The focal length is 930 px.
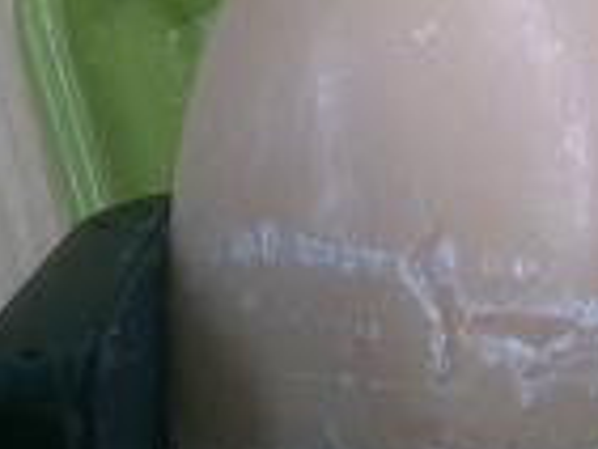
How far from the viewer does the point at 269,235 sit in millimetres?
79

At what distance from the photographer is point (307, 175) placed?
0.254 ft

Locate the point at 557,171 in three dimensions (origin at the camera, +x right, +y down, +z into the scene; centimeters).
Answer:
(2.1, -0.4, 7.3)

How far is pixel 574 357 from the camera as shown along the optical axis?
0.244 feet

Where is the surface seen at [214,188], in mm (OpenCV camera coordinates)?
(-7, -3, 83)

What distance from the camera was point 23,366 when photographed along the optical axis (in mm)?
69

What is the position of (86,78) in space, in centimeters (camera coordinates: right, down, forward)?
(-2.8, -2.0, 12.9)

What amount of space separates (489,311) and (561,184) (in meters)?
0.01

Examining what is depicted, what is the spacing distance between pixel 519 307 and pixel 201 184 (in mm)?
30

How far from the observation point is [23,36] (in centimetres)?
12.6

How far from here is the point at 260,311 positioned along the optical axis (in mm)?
80

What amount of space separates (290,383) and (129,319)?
0.048ft

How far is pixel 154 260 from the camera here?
8.7 centimetres

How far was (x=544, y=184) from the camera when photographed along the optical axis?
0.241ft

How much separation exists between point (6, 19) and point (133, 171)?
0.05 meters

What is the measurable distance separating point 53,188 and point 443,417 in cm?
10.4

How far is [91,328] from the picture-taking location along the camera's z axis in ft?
0.24
